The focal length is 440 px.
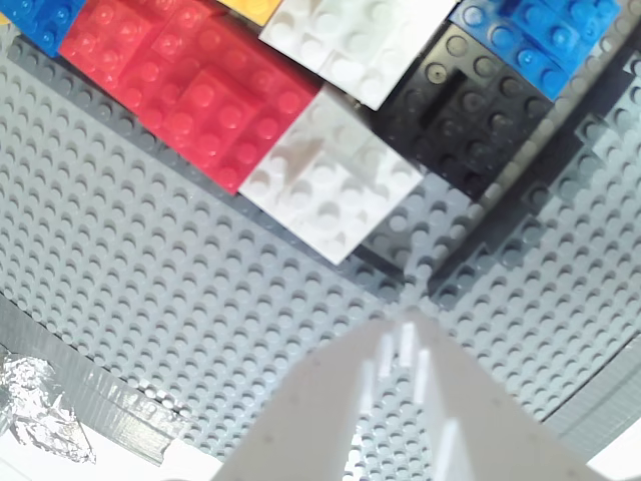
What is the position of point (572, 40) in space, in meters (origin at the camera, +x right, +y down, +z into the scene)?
(0.054, -0.041, 0.094)

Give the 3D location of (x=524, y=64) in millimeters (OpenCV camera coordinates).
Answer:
(42, -36, 99)

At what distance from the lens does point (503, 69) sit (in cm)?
10.0

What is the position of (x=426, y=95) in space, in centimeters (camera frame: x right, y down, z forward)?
(1.8, -2.7, 10.3)

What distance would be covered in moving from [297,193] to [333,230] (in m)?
0.015

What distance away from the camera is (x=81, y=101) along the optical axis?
110 millimetres

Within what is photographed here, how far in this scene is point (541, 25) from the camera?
0.305 ft

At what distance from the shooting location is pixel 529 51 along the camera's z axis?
0.322 ft

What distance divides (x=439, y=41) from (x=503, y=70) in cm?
1.7

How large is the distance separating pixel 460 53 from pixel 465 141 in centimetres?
2.2

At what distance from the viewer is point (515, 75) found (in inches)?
3.97

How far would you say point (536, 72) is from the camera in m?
0.101

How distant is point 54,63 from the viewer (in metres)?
0.108

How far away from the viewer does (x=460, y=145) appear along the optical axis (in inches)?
4.22

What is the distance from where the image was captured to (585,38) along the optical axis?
0.315 ft
